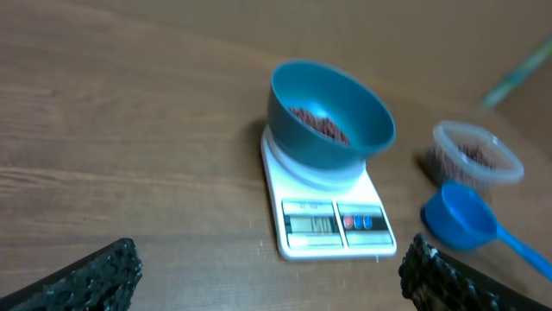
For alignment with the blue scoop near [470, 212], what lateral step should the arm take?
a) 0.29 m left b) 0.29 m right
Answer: b
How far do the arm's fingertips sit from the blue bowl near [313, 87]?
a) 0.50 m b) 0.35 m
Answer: b
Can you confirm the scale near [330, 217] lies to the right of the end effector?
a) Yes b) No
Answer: a
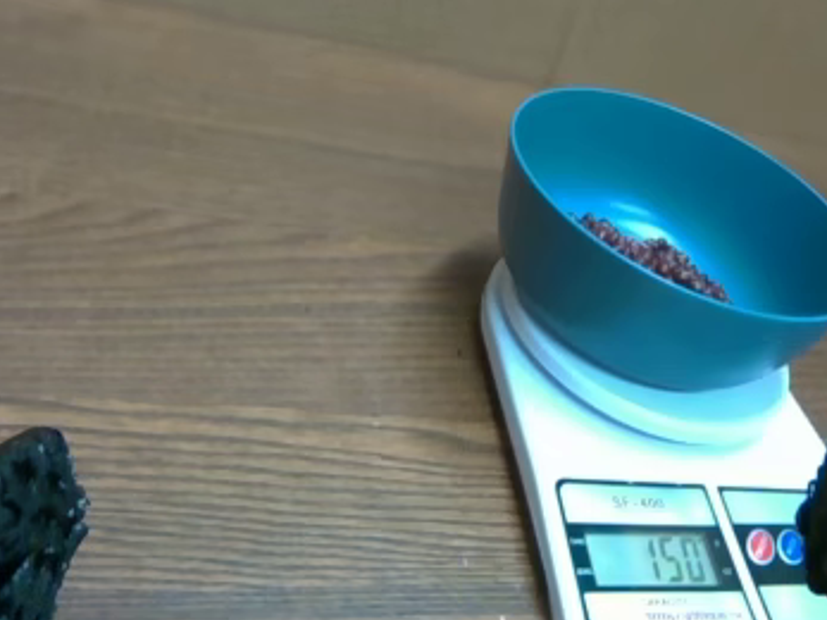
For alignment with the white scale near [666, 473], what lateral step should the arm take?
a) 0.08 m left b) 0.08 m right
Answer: b
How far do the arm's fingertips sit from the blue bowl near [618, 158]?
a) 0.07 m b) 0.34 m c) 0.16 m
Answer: b
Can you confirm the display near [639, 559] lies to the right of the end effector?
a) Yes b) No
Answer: a
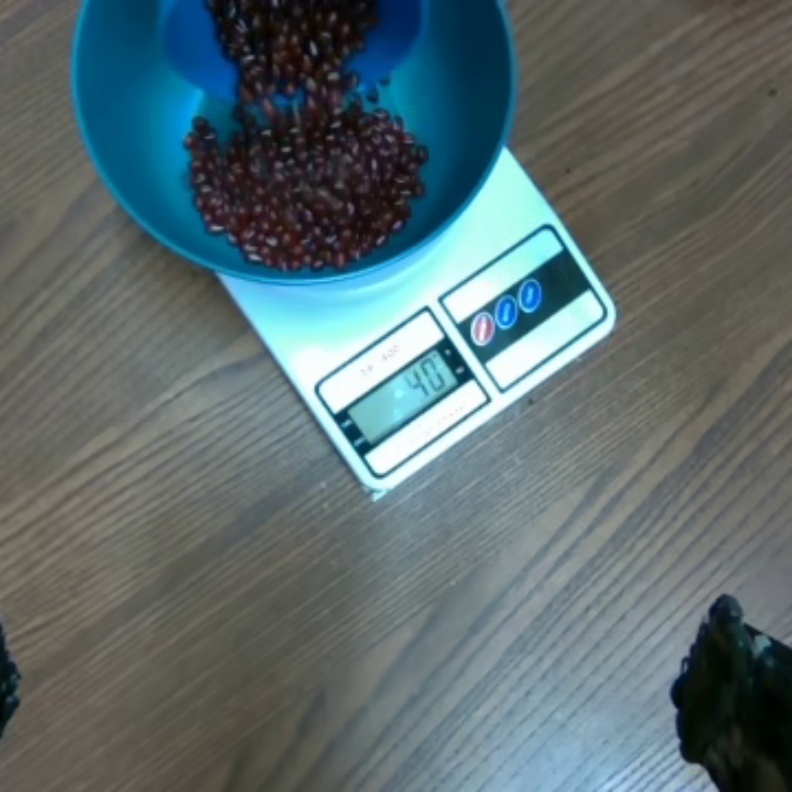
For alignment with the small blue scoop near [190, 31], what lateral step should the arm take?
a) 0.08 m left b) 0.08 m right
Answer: a
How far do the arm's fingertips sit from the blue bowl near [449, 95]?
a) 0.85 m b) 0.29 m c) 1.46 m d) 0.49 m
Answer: b
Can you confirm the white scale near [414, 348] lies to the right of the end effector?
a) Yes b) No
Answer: a
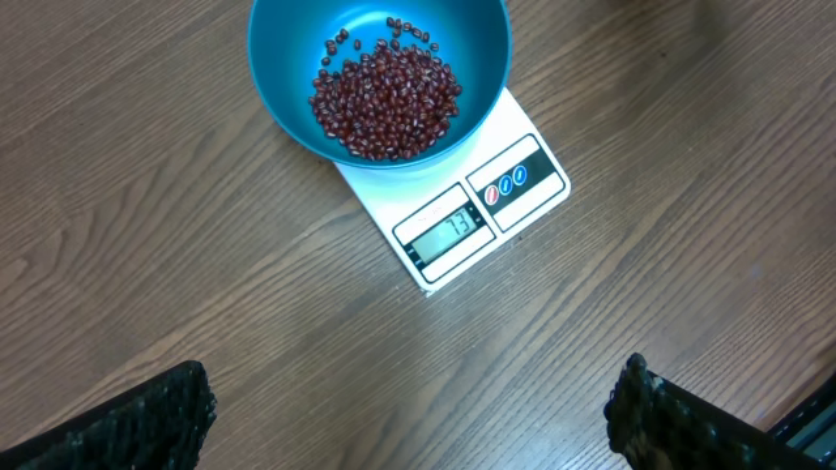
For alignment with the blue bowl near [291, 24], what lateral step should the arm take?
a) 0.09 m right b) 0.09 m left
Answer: b
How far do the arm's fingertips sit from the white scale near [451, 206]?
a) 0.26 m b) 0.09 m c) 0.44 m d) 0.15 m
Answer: a
